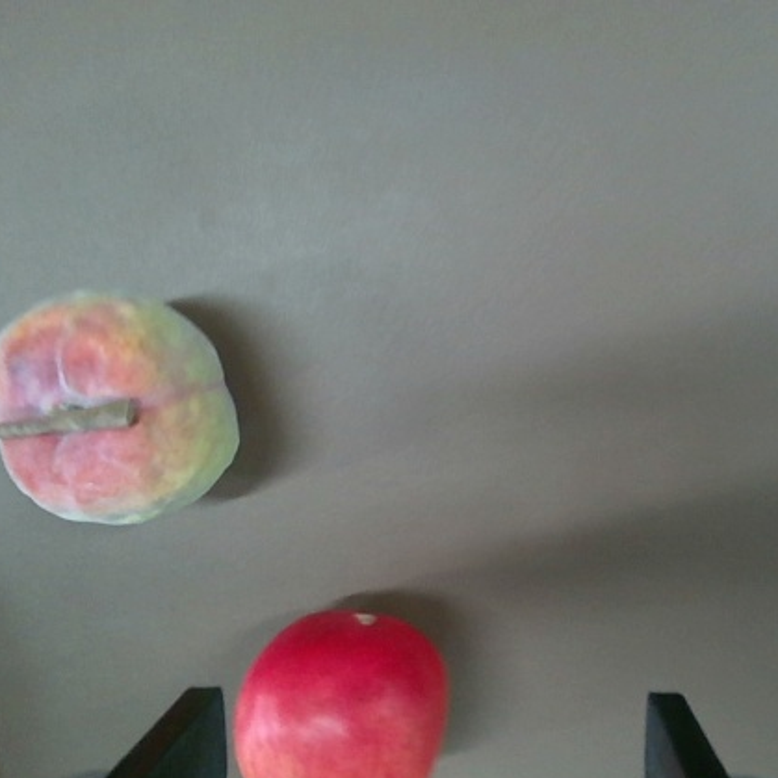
<question>Scanning the gripper right-to-left across the camera view, does it line up with the peach seen at (x=86, y=351) before or after crossing where it is now?
a) after
b) before</question>
<answer>a) after</answer>
<question>After swapping the round red pomegranate seen at (x=342, y=704) with the peach seen at (x=86, y=351), is the peach seen at (x=86, y=351) on the right or left side of the round red pomegranate seen at (x=342, y=704), as seen by the camera?
a) left
b) right</question>
<answer>b) right</answer>
